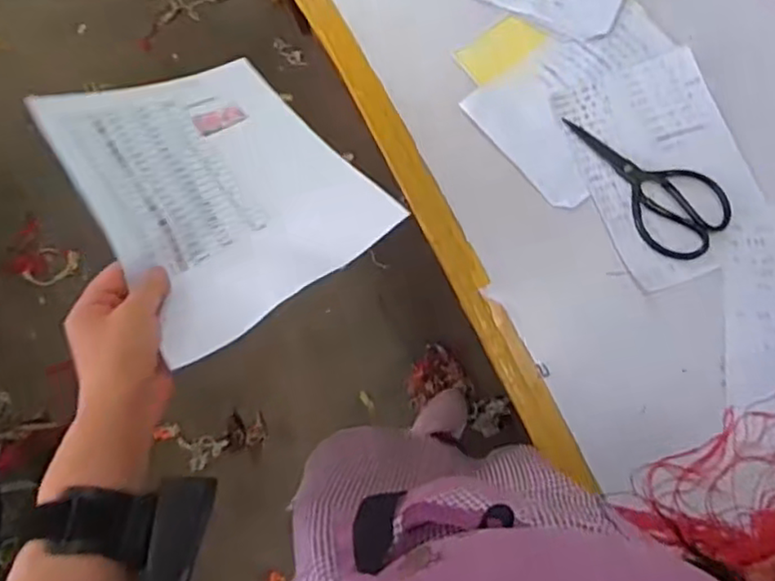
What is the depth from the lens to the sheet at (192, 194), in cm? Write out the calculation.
Opposite edges: (33, 96), (183, 368)
Physical span across the line of sight ≈ 26.9 cm
Span in pixels = √((183 − 33)² + (368 − 96)²) = 311 px
Focal length ≈ 650 px
Depth = focal length × physical span ÷ span in pixels = 650 × 26.9 ÷ 311 = 56.2 cm
